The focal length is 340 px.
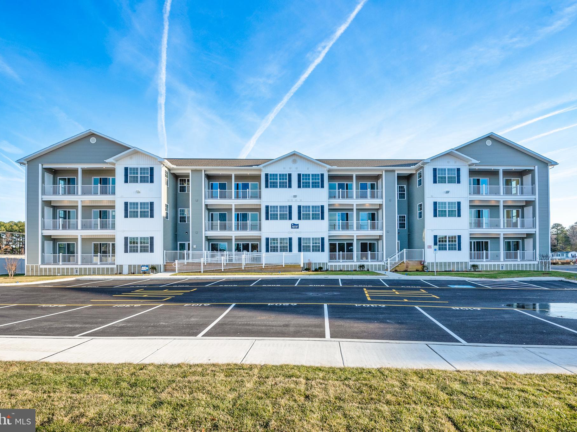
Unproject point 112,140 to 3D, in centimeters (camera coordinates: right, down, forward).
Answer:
(-1593, -682, 3076)

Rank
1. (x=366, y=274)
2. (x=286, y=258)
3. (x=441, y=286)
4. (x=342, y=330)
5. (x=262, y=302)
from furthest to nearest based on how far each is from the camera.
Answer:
(x=286, y=258), (x=366, y=274), (x=441, y=286), (x=262, y=302), (x=342, y=330)

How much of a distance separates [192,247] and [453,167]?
25.0 meters

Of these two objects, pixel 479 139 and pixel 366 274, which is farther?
pixel 479 139

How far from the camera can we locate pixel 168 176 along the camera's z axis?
31914 mm

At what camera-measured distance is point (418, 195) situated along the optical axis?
32.5 metres

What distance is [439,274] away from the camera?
26990 millimetres

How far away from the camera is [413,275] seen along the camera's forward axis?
25483 millimetres

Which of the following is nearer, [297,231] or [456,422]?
[456,422]

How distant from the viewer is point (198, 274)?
27023 mm

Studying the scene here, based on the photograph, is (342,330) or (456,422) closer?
(456,422)

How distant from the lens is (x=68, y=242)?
32.9 metres

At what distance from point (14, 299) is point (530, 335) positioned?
68.3 feet

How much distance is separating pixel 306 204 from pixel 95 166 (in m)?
19.7

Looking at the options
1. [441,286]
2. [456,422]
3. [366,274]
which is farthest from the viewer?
[366,274]

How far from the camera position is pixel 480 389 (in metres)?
5.33

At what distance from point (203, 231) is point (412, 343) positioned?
2597cm

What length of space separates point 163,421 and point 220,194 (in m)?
29.6

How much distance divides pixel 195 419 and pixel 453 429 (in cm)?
325

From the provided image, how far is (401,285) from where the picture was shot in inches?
800

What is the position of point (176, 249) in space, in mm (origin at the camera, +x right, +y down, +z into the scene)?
(-10904, 3312, 33004)

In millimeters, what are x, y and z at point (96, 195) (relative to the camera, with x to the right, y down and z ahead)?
(-17204, -1851, 30527)

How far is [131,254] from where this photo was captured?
29.9 metres
